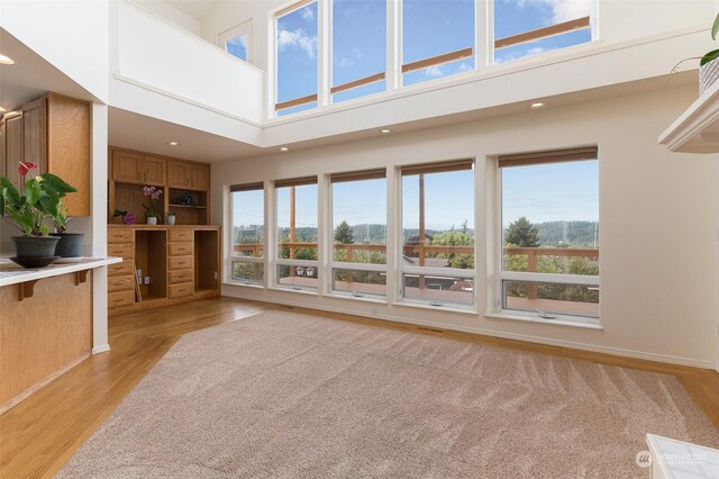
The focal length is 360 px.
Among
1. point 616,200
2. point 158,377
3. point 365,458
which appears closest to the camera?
point 365,458

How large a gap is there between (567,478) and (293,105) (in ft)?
17.3

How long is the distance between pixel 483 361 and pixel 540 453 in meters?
1.39

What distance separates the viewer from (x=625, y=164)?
11.3ft

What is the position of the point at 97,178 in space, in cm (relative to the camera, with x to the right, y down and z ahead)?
(-250, -58, 344)

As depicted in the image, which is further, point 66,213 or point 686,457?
point 66,213

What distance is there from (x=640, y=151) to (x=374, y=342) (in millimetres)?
3158

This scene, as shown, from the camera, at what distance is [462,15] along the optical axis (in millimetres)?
4195

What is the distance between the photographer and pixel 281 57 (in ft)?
18.5

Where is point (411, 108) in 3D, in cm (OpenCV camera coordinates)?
(61, -152, 419)

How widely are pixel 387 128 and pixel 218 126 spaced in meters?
2.22

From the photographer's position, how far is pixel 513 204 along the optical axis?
4.17 meters

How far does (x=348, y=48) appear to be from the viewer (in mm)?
5059

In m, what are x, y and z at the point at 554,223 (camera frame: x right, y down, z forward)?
(2.13, -0.18, 3.95)

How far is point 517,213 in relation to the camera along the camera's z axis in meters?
4.15

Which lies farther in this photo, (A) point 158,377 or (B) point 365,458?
(A) point 158,377

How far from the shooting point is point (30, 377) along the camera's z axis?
2645 millimetres

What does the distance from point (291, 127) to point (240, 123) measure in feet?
2.33

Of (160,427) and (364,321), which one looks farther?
(364,321)

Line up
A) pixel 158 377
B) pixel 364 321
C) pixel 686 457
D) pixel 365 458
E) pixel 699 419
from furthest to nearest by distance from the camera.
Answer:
pixel 364 321 → pixel 158 377 → pixel 699 419 → pixel 365 458 → pixel 686 457

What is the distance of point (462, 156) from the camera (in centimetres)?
427

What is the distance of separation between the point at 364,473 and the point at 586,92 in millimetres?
3637

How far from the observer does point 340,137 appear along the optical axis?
16.1 ft
